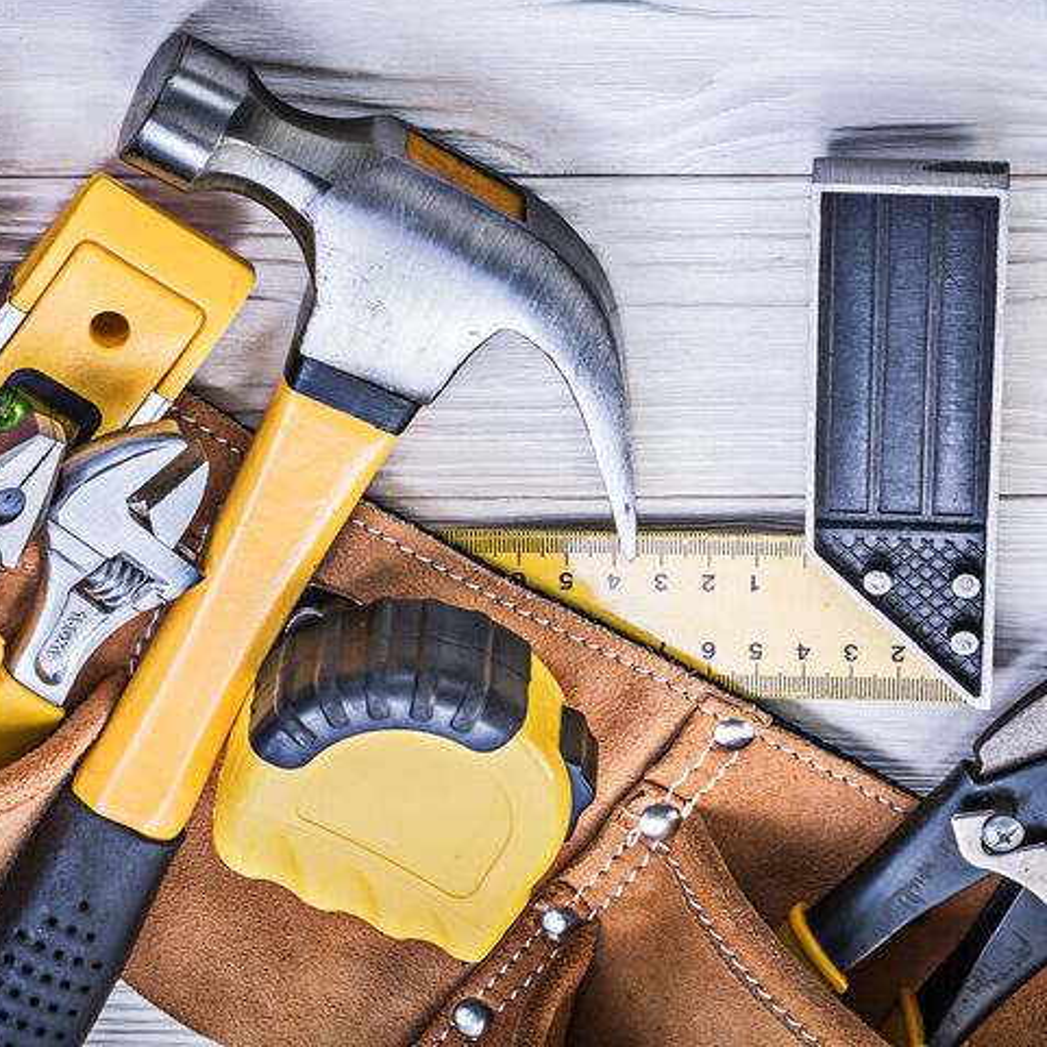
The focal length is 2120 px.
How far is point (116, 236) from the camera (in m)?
0.44
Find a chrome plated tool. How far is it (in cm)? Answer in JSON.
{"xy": [75, 597], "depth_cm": 43.0}
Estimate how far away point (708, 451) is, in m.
0.48
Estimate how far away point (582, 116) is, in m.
0.46
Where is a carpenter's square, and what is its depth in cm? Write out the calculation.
Position in the image: (908, 399)
Endpoints: (900, 159), (952, 686)
Span in pixels = √((952 - 900)² + (686 - 159)²) = 530 px
Real span ≈ 11.5 cm
Distance from the camera = focal length · real span / span in pixels = 2120 · 11.5 / 530 = 46.0 cm
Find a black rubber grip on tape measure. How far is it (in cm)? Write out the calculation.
Position in the image: (390, 680)
Endpoints: (253, 697), (530, 662)
Span in pixels = √((530 - 253)² + (697 - 662)²) = 279 px
Real span ≈ 5.7 cm
Distance from the camera = focal length · real span / span in pixels = 2120 · 5.7 / 279 = 43.3 cm
